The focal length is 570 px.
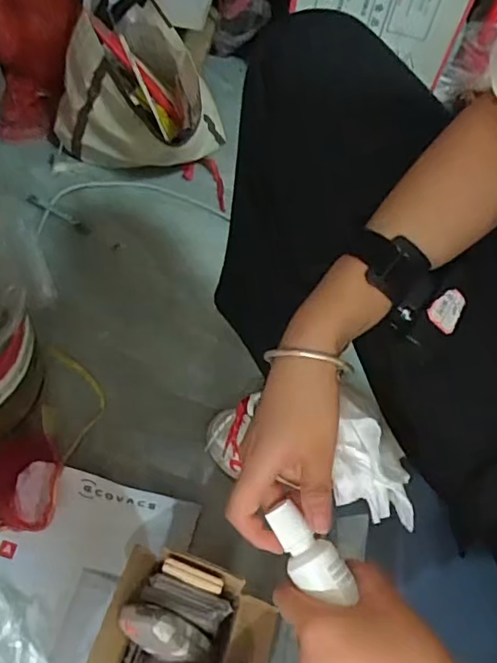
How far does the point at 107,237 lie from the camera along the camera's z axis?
0.96 meters

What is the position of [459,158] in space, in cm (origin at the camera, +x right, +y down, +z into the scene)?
(12.9, -10.6, 35.8)

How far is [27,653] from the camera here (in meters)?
0.50

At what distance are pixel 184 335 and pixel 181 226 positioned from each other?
0.746 ft

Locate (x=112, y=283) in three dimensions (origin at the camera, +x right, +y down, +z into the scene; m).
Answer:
(-0.224, -0.078, 0.923)

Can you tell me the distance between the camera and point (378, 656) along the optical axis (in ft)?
0.98

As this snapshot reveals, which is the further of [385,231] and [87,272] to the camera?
[87,272]

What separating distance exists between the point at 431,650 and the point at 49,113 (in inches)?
39.90

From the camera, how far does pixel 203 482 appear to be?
77.0cm

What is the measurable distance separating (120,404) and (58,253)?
0.893 ft

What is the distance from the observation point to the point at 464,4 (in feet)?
3.83

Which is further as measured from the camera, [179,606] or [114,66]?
[114,66]

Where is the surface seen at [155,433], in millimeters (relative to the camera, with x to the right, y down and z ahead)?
(-137, 148, 812)

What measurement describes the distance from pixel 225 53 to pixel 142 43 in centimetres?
37.1

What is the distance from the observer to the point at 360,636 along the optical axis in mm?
308

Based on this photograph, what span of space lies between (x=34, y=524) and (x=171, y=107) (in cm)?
69.5

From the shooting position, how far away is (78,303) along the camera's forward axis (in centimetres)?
87.4

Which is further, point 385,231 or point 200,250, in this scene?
point 200,250

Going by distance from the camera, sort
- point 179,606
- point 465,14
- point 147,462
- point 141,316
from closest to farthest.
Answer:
point 179,606
point 147,462
point 141,316
point 465,14

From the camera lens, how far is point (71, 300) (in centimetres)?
86.9

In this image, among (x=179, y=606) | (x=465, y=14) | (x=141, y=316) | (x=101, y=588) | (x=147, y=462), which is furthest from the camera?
(x=465, y=14)

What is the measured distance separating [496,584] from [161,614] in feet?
1.01

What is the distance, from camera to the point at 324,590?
0.34 m
